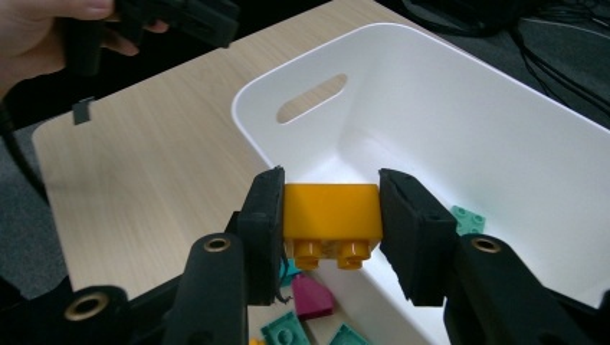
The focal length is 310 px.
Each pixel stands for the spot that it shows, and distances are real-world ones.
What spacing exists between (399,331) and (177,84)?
447mm

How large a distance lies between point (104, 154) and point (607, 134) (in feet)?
1.608

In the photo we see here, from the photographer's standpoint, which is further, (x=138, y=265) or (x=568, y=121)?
(x=138, y=265)

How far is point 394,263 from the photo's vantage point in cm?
8.5

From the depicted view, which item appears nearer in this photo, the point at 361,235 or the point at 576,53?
the point at 361,235

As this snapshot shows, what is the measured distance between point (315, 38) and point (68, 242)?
0.448m

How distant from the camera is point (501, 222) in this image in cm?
29.5

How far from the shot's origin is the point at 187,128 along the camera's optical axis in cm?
41.7

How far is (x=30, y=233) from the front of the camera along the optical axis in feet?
3.340

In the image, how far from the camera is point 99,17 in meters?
0.216

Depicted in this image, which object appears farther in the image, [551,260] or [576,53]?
[576,53]

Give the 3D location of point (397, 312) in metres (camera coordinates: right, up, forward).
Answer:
(0.044, -0.066, 0.146)

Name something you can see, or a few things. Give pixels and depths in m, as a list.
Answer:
- white bin [288,92]: 0.268 m
- orange brick [331,214]: 0.093 m
- green brick [466,219]: 0.297 m

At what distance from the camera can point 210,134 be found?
0.409m

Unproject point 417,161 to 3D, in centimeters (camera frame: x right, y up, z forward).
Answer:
(12.7, 1.1, 34.8)

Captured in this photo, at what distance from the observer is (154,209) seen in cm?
34.8

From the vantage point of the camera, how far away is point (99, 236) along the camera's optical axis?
331mm

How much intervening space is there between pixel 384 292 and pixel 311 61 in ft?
0.628
